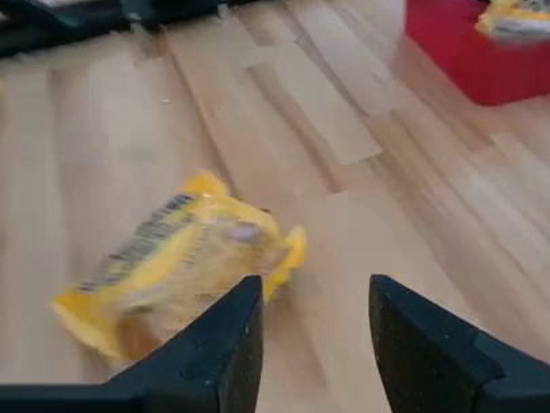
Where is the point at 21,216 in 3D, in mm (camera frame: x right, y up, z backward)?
(-206, -8, -357)

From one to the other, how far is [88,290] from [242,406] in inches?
9.05

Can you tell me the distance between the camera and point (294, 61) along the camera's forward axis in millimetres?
486

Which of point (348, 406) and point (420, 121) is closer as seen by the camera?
point (348, 406)

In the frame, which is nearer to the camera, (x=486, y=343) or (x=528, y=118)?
(x=486, y=343)

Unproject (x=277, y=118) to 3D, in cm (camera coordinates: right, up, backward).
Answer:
(0.3, 8.4, -42.5)

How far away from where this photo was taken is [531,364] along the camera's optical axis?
0.205 feet

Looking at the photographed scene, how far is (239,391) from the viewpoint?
0.072m

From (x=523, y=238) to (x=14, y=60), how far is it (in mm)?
555

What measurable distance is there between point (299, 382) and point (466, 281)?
0.137 meters

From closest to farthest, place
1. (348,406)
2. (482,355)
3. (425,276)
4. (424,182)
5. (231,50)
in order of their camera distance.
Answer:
(482,355) → (348,406) → (425,276) → (424,182) → (231,50)

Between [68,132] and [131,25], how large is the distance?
0.182m

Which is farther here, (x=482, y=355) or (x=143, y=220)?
(x=143, y=220)

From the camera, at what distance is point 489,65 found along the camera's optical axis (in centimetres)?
39.0

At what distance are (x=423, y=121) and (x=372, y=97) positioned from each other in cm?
5.8

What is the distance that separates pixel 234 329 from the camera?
0.074m

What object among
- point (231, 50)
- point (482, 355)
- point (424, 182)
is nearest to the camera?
point (482, 355)

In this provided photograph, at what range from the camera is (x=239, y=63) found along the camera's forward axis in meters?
0.488

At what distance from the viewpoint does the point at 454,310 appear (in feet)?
0.953

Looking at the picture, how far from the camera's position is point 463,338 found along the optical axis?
7.1cm

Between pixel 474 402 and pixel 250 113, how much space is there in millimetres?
393

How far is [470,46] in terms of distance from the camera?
40.4 cm

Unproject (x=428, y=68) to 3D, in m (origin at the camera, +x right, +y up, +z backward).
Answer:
(0.164, 0.147, -0.469)
